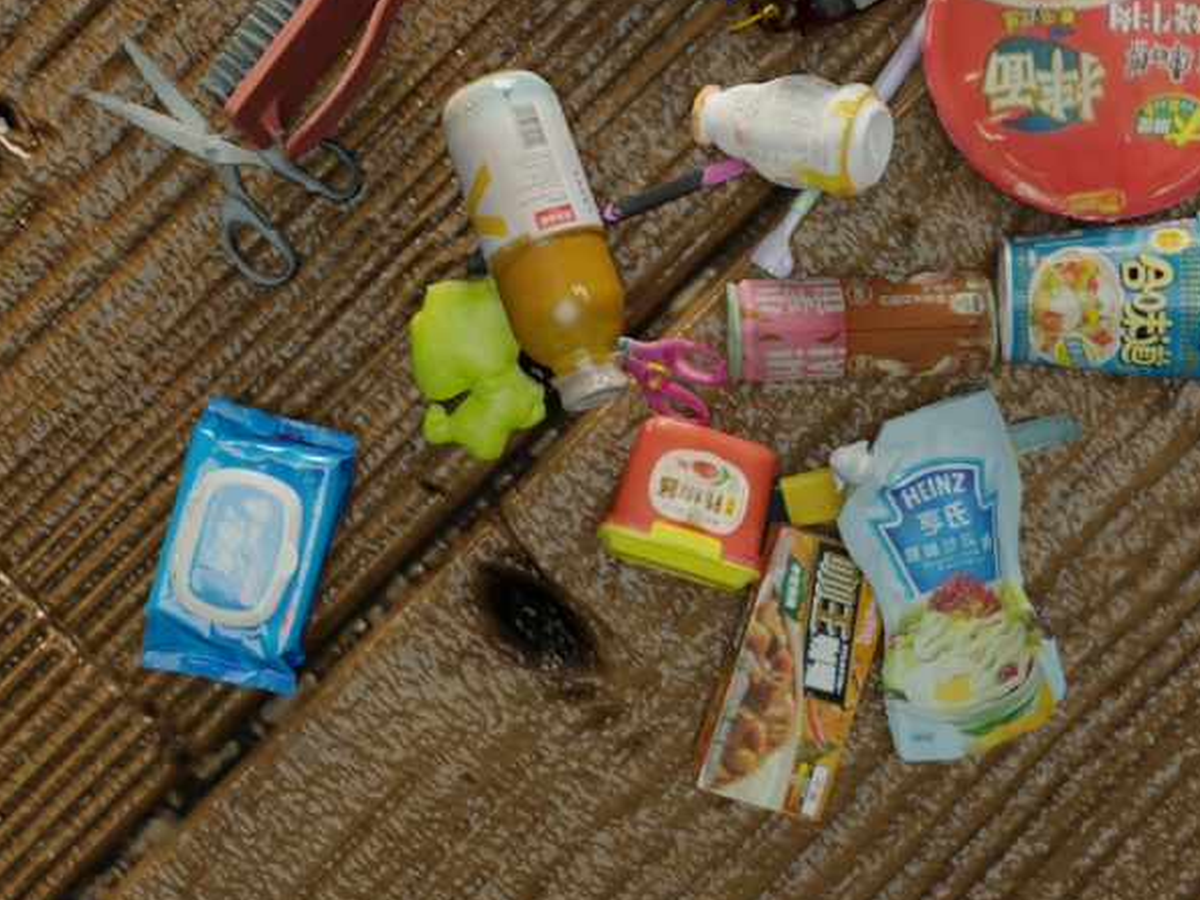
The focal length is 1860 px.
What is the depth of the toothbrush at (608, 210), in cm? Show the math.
Edge pixels: (466, 268), (745, 161)
True size across the line of sight ≈ 17.1 cm
Size in pixels = √((745 - 466)² + (268 - 161)²) = 299 px
Depth = focal length × true size / size in pixels = 1860 × 17.1 / 299 = 106.4 cm
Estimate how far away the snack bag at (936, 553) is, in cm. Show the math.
Edge pixels: (907, 414), (993, 747)
True size across the line of sight ≈ 19.1 cm
Size in pixels = √((993 - 907)² + (747 - 414)²) = 344 px
Depth = focal length × true size / size in pixels = 1860 × 19.1 / 344 = 103.3 cm
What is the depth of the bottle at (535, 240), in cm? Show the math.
Edge pixels: (482, 76), (602, 405)
True size across the line of sight ≈ 19.2 cm
Size in pixels = √((602 - 482)² + (405 - 76)²) = 350 px
Depth = focal length × true size / size in pixels = 1860 × 19.2 / 350 = 102.0 cm
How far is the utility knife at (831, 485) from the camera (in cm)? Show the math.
Edge pixels: (772, 513), (1068, 414)
True size across the line of sight ≈ 17.7 cm
Size in pixels = √((1068 - 772)² + (513 - 414)²) = 312 px
Depth = focal length × true size / size in pixels = 1860 × 17.7 / 312 = 105.5 cm
